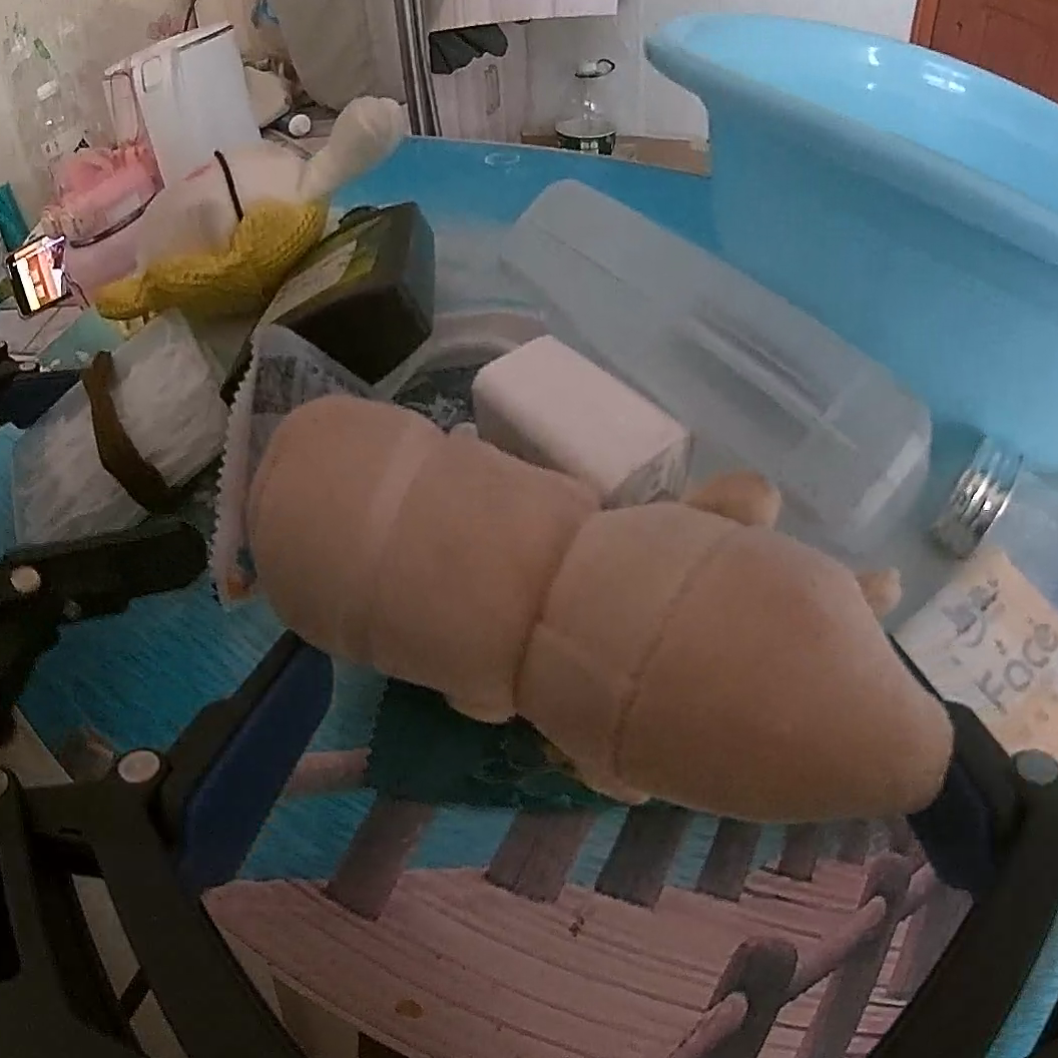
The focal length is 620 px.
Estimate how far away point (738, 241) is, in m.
0.175
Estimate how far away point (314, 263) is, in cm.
18.4
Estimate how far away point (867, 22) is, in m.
1.115
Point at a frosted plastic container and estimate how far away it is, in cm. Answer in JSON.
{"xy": [757, 379], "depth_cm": 11.0}
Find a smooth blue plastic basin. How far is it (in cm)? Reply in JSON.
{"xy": [1020, 266], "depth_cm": 9.6}
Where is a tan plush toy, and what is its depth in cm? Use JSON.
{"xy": [702, 663], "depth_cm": 7.0}
